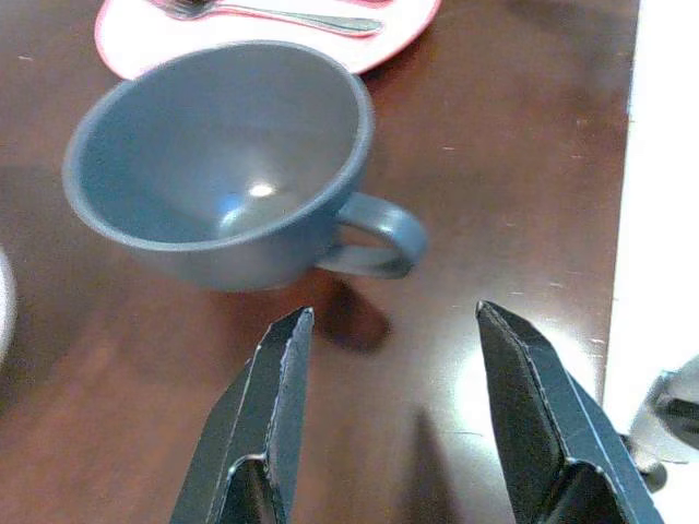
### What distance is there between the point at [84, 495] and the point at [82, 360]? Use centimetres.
5.2 centimetres

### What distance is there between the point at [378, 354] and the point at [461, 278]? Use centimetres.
5.0 centimetres

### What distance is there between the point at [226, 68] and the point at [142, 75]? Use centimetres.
3.3 centimetres

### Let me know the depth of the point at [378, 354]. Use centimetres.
17.1 centimetres

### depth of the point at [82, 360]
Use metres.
0.178 metres

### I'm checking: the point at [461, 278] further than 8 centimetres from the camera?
yep

